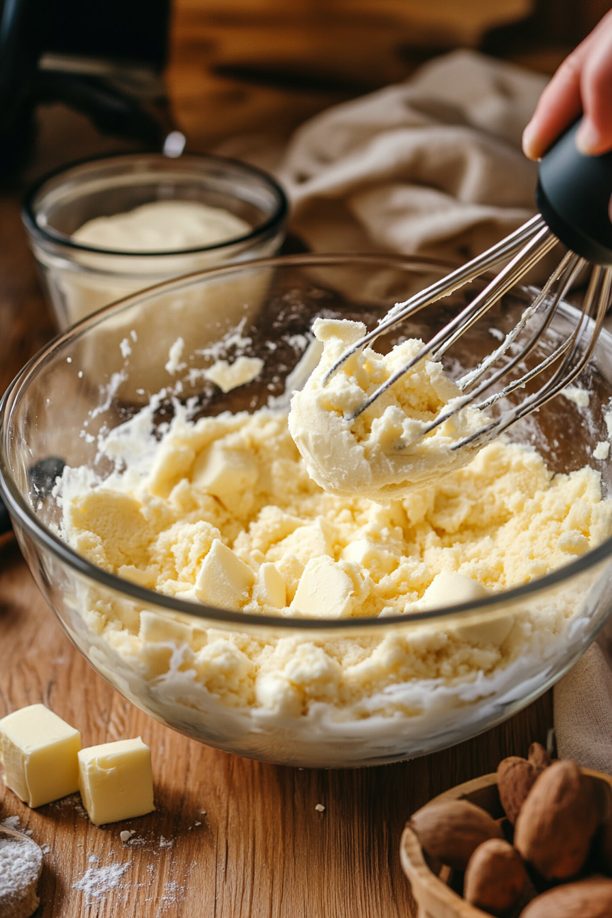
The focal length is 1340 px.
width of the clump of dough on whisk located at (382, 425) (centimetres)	5.7
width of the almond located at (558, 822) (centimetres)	2.1
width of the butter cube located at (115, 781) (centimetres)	2.6
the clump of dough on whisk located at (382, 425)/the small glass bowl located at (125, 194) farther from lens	small glass bowl
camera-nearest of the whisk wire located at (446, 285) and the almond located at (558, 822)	almond
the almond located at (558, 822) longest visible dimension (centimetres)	3.2
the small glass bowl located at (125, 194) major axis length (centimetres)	12.7
